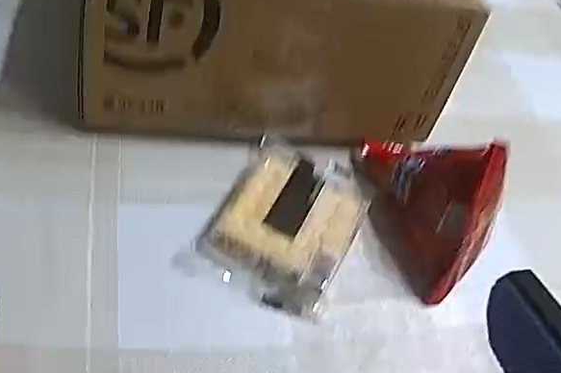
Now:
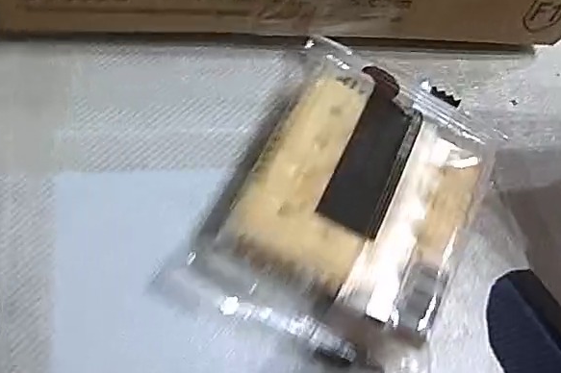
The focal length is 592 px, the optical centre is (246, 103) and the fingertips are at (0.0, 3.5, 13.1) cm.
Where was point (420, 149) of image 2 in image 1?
[323, 195]
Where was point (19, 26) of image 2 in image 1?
[98, 123]
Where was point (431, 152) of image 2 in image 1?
[329, 197]
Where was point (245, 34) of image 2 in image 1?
[228, 133]
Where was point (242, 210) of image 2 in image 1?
[222, 223]
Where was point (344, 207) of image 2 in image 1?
[278, 222]
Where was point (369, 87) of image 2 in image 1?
[296, 162]
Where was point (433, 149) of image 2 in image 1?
[330, 195]
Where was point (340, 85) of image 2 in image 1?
[279, 161]
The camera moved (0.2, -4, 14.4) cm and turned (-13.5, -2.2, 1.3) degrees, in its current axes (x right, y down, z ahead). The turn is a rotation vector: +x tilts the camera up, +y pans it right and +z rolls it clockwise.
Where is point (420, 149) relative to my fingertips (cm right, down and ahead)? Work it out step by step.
Match in image 1: (323, 195)
Lens distortion: small
Corrected for the turn = (323, 195) rotated by (13.5, 2.2, -1.3) degrees = (346, 53)
Disparity in y = 53 - 149 = -96 px
Pixels from centre = 53 - 103 = -50 px
Depth = (focal length * move down - pixels from centre * move ahead) / disparity = (592 * (-4) - (-50) * 14.4) / (-96) = (-2368 - (-720)) / (-96) = -1648 / (-96) = 17.2 cm
Right of the camera: about 5.2 cm
Down from the camera: about 1.4 cm
From the fingertips = (right, down, depth) - fingertips = (5.2, 1.4, 17.2) - (0.0, 3.5, 13.1) = (5.2, -2.1, 4.1) cm
Between the fingers? no
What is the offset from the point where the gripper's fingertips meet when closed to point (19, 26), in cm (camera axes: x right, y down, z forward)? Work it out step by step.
Match in image 1: (98, 123)
Lens distortion: too large to triangulate
Estimated depth: about 18.0 cm
Right of the camera: about -7.3 cm
Down from the camera: about -2.5 cm
From the fingertips = (right, down, depth) - fingertips = (-7.3, -2.5, 18.0) - (0.0, 3.5, 13.1) = (-7.3, -6.0, 4.9) cm
Between the fingers? no
